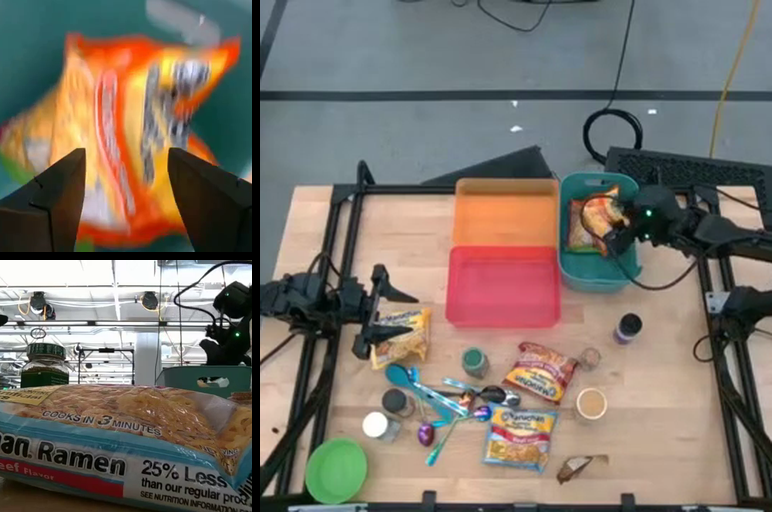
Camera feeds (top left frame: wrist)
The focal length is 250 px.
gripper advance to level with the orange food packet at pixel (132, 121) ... 3 cm
